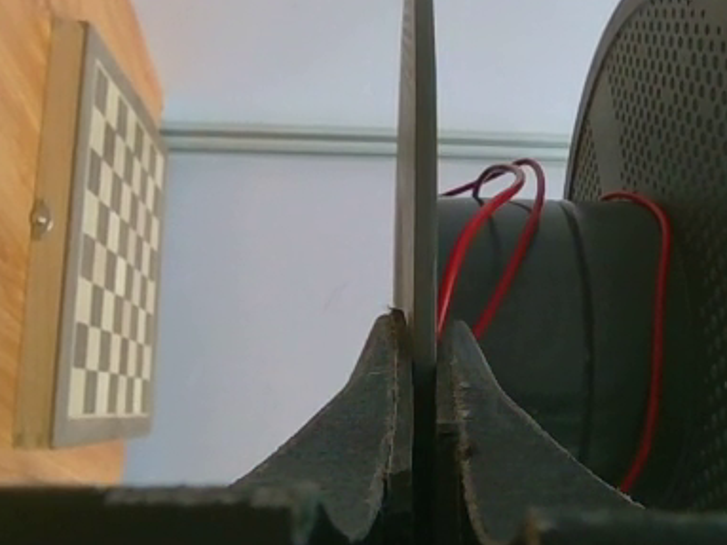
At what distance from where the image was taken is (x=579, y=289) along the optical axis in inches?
7.61

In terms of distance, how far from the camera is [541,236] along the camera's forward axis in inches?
7.91

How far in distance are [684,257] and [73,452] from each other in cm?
57.4

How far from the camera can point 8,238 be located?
0.515 meters

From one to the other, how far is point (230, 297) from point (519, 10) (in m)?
0.446

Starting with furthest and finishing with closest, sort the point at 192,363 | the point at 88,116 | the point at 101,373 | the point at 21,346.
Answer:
the point at 192,363 → the point at 101,373 → the point at 88,116 → the point at 21,346

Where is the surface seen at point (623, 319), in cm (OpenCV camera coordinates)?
(6.1, 1.1, 18.8)

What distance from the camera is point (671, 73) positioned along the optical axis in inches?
7.35

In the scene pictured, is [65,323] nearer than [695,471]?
No

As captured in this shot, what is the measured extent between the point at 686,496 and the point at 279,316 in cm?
78.9

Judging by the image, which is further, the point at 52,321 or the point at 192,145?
the point at 192,145

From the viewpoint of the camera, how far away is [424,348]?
0.400 ft

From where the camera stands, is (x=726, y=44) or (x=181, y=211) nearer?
(x=726, y=44)

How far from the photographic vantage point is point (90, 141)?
0.590m

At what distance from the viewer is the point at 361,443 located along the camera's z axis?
3.56 inches

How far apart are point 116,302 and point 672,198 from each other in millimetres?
556

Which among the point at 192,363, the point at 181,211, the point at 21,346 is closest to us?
the point at 21,346

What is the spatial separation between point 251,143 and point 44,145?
453 mm

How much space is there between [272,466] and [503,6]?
0.771m

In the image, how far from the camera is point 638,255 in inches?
7.57

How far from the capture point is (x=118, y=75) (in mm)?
659

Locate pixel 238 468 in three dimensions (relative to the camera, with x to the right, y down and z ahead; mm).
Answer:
(-130, 205, 887)

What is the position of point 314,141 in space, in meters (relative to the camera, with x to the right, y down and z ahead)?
(-0.058, -0.160, 1.004)
